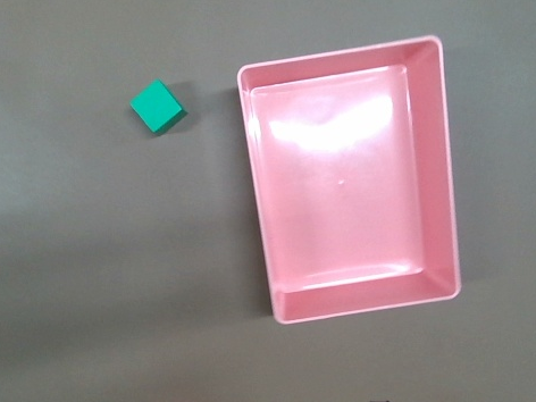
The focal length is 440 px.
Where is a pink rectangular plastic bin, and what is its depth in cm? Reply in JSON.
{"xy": [346, 127], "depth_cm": 61.5}
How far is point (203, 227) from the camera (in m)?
0.642
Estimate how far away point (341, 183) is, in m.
0.632
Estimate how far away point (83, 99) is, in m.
0.603
